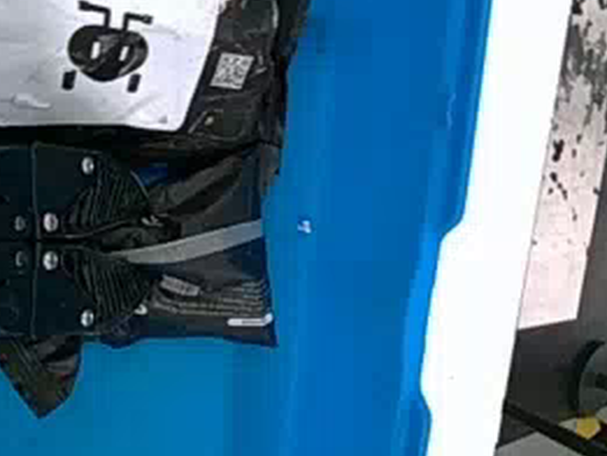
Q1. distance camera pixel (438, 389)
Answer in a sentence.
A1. In this image, the depth of pixel (438, 389) is roughly 34.2 cm.

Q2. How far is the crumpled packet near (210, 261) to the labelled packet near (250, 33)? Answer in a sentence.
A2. The distance of the crumpled packet near (210, 261) from the labelled packet near (250, 33) is about 8.5 cm.

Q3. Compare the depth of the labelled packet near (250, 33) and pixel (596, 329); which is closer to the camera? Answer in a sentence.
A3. The labelled packet near (250, 33) and pixel (596, 329) differ in depth, and the closer of them is the labelled packet near (250, 33).

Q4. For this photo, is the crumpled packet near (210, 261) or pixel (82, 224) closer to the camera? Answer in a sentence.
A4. Between the crumpled packet near (210, 261) and pixel (82, 224), the one more in the foreground is pixel (82, 224).

